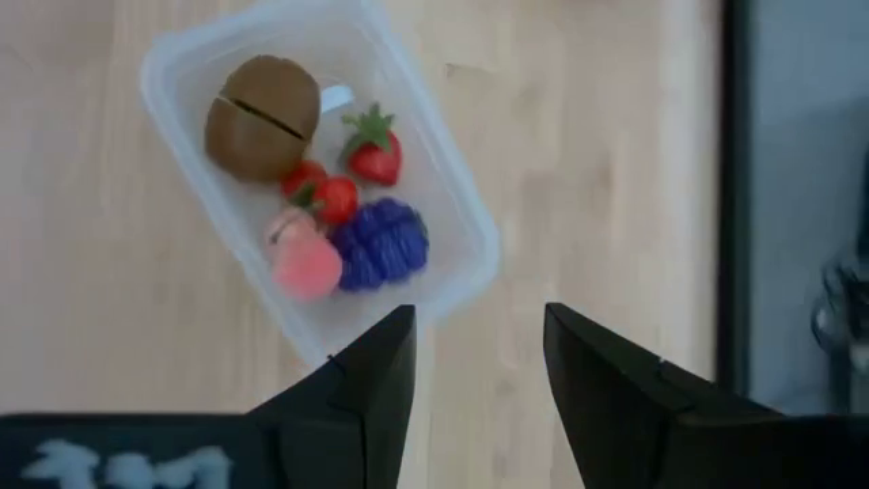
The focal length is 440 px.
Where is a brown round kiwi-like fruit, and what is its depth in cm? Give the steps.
Pixel: (264, 114)
Endpoints: (234, 175), (291, 61)
Size in the image = √((291 - 234)² + (175 - 61)²) = 127 px
Physical size ≈ 6.3 cm
Distance from the camera = focal length · physical size / size in the image = 440 · 6.3 / 127 = 21.8 cm
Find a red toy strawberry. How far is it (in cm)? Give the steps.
Pixel: (372, 150)
Endpoints: (372, 105), (372, 181)
Size in the image = 181 - 105 = 76 px
Physical size ≈ 4.4 cm
Distance from the camera = focal length · physical size / size in the image = 440 · 4.4 / 76 = 25.5 cm
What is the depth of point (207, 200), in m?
0.200
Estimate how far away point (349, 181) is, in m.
0.239
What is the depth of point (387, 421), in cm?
7.4
